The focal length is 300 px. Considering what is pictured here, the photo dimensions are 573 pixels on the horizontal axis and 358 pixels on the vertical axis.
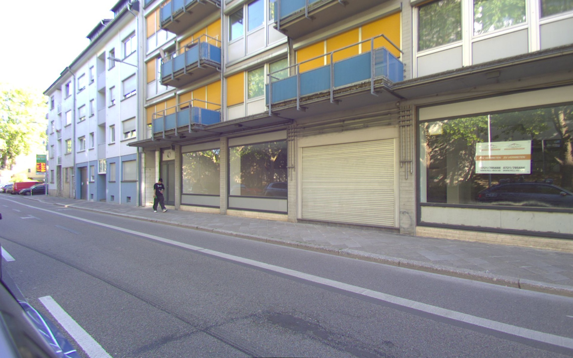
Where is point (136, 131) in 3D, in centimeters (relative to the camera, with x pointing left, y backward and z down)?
(945, -1927, -295)

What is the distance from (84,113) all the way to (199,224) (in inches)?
944

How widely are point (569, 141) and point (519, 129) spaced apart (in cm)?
257

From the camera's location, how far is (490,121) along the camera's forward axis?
7799mm

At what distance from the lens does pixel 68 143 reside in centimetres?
3177

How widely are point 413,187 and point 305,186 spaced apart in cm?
361

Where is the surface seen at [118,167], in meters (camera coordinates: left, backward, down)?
(11.70, -21.31, -0.72)

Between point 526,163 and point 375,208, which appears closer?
point 526,163

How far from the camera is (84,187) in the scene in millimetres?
27893

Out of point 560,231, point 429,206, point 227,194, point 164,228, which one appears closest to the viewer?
point 560,231

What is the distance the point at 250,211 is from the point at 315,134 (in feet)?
14.0

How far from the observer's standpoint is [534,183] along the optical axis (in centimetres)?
1690

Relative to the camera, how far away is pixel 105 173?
23402 millimetres

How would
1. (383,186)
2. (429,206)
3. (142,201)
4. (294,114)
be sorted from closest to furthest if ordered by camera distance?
1. (429,206)
2. (383,186)
3. (294,114)
4. (142,201)

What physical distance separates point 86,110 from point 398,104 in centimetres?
2817

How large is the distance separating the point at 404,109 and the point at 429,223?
295cm

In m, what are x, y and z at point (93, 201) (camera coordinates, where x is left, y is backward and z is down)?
(15.85, -25.07, 1.93)

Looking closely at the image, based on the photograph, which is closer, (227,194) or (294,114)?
(294,114)

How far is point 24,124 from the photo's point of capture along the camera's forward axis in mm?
72374

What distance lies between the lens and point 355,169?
9.07m

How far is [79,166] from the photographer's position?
28029 millimetres

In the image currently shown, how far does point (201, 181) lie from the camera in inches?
660

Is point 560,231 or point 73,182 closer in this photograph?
point 560,231
